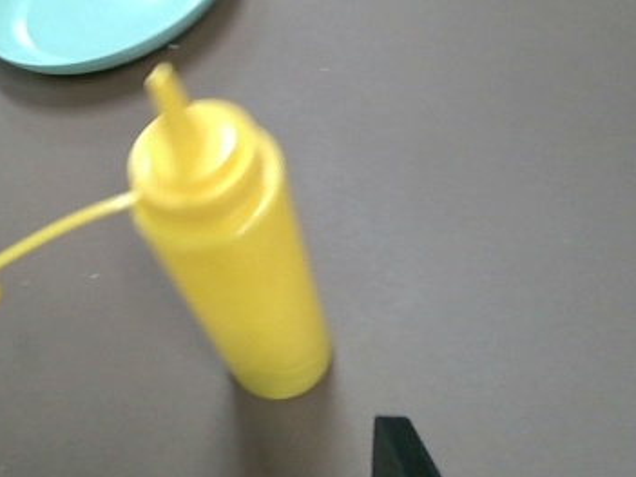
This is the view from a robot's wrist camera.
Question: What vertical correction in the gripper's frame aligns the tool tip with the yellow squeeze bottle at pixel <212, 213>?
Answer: up by 4.5 cm

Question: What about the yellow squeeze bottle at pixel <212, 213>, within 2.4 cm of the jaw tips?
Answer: nope

